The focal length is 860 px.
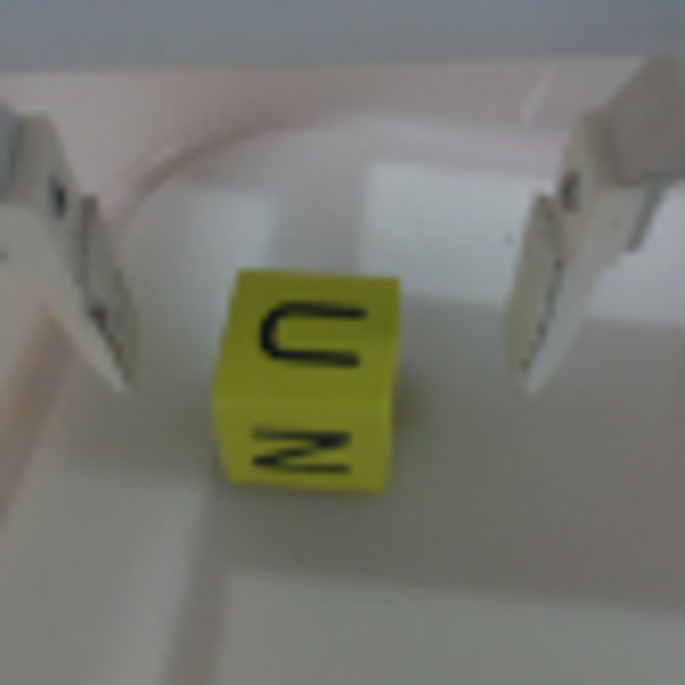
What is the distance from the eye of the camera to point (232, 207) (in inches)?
9.32

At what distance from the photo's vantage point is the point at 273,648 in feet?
0.544

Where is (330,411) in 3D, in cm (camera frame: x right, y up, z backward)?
(-0.4, -1.3, -16.1)

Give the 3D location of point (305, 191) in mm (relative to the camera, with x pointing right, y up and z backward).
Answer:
(-13, 43, -242)

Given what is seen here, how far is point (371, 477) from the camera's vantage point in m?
0.177

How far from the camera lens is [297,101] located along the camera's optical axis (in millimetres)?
253

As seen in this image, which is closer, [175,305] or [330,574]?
[330,574]

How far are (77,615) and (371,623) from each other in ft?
0.188

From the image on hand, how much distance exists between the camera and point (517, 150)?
0.253 m

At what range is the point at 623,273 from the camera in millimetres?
227

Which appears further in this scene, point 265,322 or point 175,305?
point 175,305

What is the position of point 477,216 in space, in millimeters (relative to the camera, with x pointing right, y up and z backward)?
(35, 35, -238)

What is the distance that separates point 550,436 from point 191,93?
0.444ft

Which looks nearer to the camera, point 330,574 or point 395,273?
point 330,574

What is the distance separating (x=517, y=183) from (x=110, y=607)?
15.6 cm

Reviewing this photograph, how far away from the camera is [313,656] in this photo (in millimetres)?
165

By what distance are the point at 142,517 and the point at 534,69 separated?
6.27 inches

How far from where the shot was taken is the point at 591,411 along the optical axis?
0.201 metres

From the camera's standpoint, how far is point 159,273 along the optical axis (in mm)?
222

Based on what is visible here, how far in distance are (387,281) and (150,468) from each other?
67 mm

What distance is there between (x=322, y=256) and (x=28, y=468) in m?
0.089
